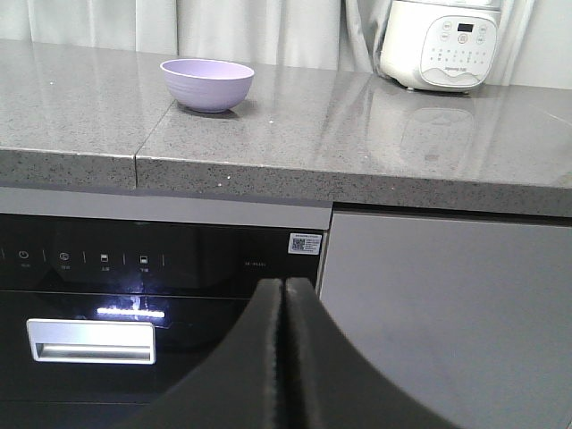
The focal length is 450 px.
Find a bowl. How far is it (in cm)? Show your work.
Pixel: (207, 85)
Endpoints: (167, 85), (249, 85)
Apparent span = 249 - 167 = 82 px
True span ≈ 11.4 cm
Depth = focal length * true span / apparent span = 450 * 11.4 / 82 = 62.6 cm
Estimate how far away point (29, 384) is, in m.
0.65
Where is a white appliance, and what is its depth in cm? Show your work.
Pixel: (440, 42)
Endpoints: (382, 46), (496, 46)
Apparent span = 496 - 382 = 114 px
True span ≈ 22.9 cm
Depth = focal length * true span / apparent span = 450 * 22.9 / 114 = 90.4 cm
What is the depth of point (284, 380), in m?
0.10
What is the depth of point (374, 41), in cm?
108.3
